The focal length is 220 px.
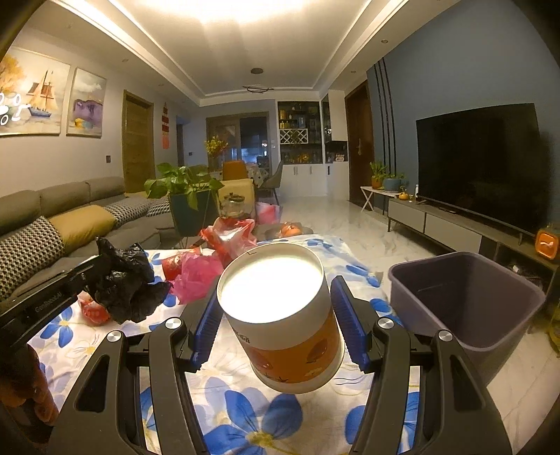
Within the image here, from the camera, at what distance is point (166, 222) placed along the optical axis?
67.34 inches

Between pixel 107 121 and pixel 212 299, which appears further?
pixel 107 121

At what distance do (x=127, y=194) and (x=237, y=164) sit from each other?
5.549ft

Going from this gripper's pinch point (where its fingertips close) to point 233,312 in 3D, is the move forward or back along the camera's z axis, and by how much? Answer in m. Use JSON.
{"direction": "back", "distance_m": 0.040}

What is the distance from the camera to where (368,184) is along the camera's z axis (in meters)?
3.574

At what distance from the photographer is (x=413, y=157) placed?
2.169 m

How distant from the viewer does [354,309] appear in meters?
0.081

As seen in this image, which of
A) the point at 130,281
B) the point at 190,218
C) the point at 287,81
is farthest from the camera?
the point at 287,81

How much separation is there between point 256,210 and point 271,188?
1.585m

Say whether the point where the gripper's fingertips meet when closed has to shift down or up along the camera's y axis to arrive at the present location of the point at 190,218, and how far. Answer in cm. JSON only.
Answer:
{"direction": "up", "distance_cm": 7.5}

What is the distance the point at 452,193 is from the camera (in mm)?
1462

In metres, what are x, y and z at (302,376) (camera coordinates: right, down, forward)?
(0.013, 0.084, 0.103)

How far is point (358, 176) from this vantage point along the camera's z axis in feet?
13.136

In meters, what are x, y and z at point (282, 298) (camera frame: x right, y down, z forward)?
(0.001, 0.030, 0.091)

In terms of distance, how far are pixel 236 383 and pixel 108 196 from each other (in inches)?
96.96

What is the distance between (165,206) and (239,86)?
3491 millimetres

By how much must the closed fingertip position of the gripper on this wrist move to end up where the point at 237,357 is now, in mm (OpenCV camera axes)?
(-49, 108, 83)

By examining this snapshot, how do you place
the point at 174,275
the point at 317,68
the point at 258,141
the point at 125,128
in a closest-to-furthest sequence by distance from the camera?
the point at 174,275 < the point at 125,128 < the point at 317,68 < the point at 258,141

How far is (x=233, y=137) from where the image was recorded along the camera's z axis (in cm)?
480.3

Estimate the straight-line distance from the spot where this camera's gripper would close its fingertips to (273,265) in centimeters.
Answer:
2.5

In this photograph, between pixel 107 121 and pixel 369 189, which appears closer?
pixel 107 121

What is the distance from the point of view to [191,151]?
480.3 centimetres

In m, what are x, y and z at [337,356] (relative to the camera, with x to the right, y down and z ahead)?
(0.037, 0.080, 0.117)

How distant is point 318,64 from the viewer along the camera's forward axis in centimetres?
300.0

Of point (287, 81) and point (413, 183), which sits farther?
point (287, 81)

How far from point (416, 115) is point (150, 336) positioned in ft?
9.346

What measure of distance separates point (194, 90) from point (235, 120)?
4.282ft
